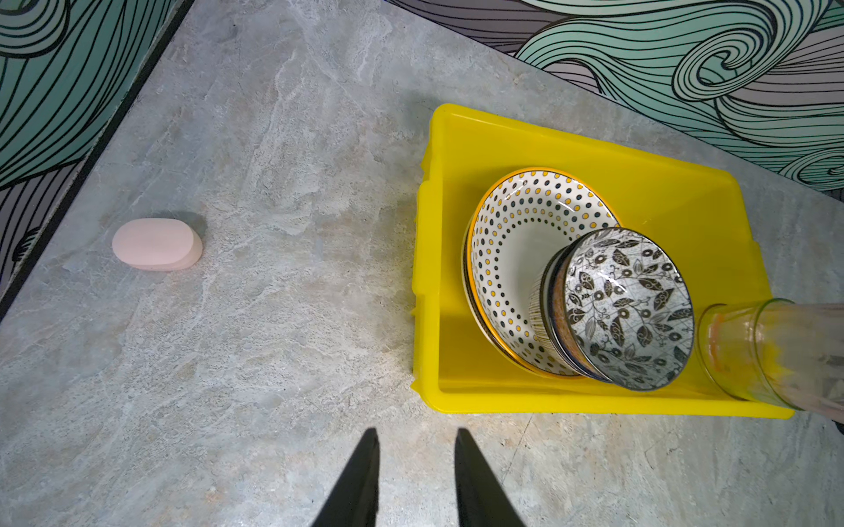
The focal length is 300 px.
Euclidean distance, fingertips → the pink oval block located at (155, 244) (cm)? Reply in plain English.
Measured from the fingertips, the pink oval block located at (155, 244) is 28.1 centimetres away.
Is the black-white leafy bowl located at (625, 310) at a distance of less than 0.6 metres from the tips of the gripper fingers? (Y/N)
Y
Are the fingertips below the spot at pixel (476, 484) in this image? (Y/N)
N.
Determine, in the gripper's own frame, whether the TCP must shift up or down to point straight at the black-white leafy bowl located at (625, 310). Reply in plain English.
In the gripper frame, pointing straight at the black-white leafy bowl located at (625, 310) requires the gripper to move down.
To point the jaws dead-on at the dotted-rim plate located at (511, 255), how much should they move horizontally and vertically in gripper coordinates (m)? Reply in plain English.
To center the dotted-rim plate located at (511, 255) on the tool axis, the gripper moves 0.105 metres to the right and 0.041 metres down.
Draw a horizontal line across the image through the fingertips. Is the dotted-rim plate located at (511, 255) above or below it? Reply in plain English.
The dotted-rim plate located at (511, 255) appears above the fingertips in the image.
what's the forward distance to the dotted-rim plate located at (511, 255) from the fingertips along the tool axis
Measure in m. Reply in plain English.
The gripper's remaining advance to be level with the dotted-rim plate located at (511, 255) is 0.228 metres.
